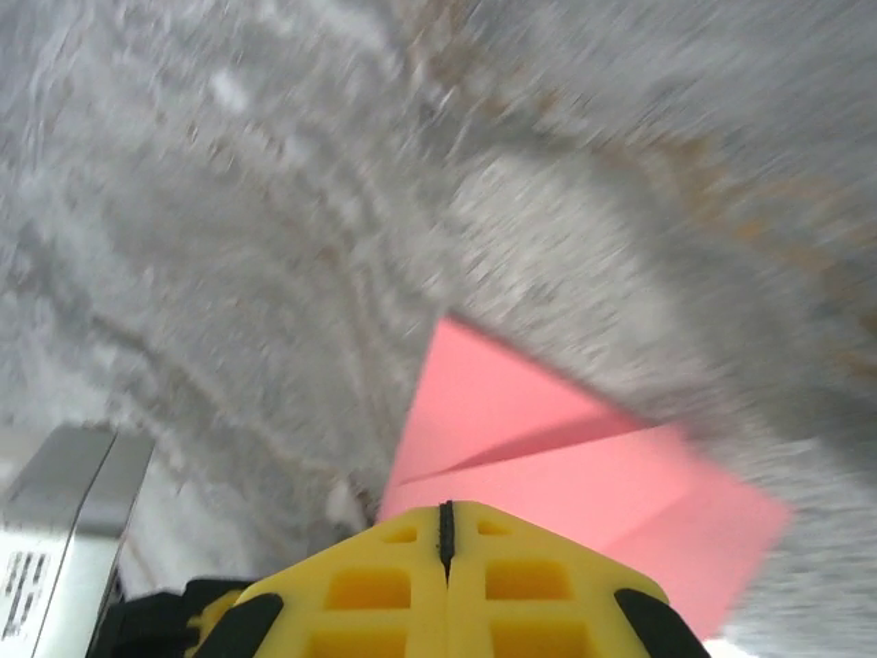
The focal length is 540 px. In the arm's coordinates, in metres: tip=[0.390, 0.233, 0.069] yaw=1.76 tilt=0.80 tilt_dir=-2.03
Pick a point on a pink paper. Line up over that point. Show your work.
Pink paper: at (551, 457)
Spot straight below the gripper: (580, 468)
Error right in the picture ≈ -0.009 m
Error up in the picture ≈ 0.002 m
Picture right, in the arm's axes = (cos(yaw), sin(yaw)) = (cos(1.76), sin(1.76)) = (-0.188, 0.982)
Picture up, in the arm's axes = (-sin(yaw), cos(yaw)) = (-0.982, -0.188)
Move = error right × picture right + error up × picture up = -0.009 × (-0.188, 0.982) + 0.002 × (-0.982, -0.188) = (0.000, -0.009) m
Goal = tip + move = (0.390, 0.233) + (0.000, -0.009) = (0.390, 0.224) m
Distance to move = √(0.000² + (-0.009)²) = 0.009 m
Lined up to begin with (within 0.02 m)? 0.009 < 0.02, so yes
